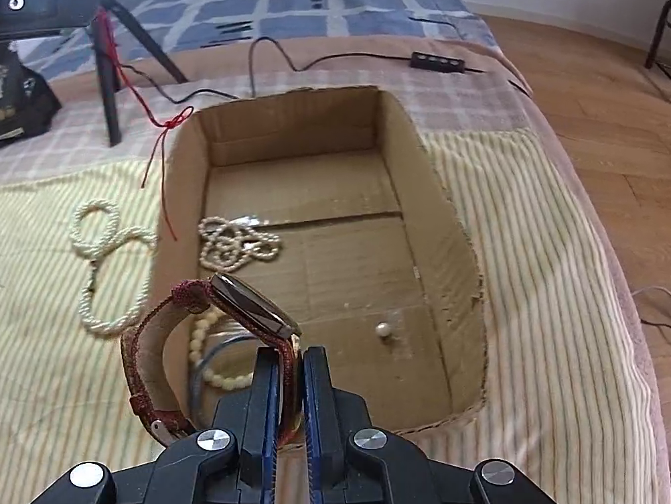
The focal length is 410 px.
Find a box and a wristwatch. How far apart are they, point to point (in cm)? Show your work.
Box: at (333, 168), depth ≈ 33.9 cm
Wristwatch: at (155, 404), depth ≈ 12.3 cm
Offset in the image plane ≈ 14.4 cm
Depth offset = 33.9 - 12.3 = 21.6 cm
Total distance = √(offset in the image plane² + depth offset²) = √(14.4² + 21.6²) = 26.0 cm
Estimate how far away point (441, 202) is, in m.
0.239
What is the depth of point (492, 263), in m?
0.273
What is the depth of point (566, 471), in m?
0.183
